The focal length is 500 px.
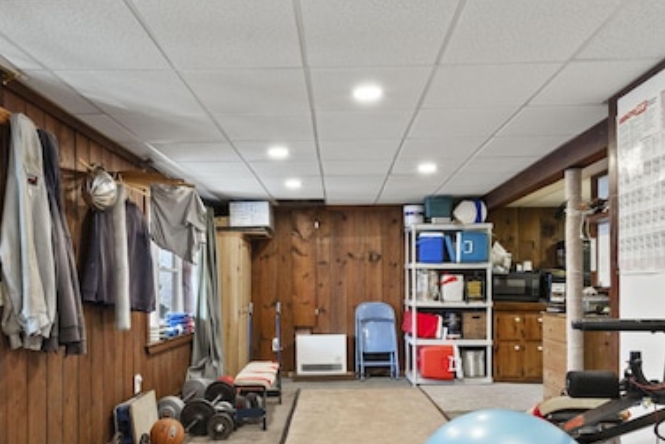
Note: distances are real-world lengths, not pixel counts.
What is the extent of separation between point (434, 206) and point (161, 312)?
349cm

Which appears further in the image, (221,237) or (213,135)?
(221,237)

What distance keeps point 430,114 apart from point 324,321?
169 inches

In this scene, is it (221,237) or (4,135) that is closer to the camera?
(4,135)

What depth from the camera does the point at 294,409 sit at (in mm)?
4767

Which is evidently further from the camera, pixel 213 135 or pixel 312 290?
pixel 312 290

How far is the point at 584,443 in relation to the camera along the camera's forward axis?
1.62 m

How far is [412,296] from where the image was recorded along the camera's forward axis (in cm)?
642

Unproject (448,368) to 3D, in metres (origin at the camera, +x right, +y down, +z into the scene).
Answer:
(1.41, 1.80, 6.01)

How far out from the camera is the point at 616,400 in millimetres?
1396

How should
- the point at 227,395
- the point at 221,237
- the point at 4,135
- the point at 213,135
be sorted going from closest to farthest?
1. the point at 4,135
2. the point at 213,135
3. the point at 227,395
4. the point at 221,237

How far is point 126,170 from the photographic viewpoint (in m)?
3.97

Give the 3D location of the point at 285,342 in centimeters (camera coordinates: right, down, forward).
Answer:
(-66, 169, 687)

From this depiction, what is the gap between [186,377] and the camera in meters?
5.13

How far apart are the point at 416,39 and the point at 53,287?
2.11 metres

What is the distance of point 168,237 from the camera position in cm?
427

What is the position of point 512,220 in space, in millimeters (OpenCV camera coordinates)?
(2448, 6, 6979)

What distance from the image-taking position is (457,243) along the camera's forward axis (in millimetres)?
6344

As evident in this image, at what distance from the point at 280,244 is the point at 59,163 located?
14.1ft

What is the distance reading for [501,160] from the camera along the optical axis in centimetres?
453

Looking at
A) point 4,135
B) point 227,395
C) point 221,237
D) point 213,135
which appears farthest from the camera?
point 221,237

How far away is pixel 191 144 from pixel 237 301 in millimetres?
2751

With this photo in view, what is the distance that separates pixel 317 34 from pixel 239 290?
4451 mm
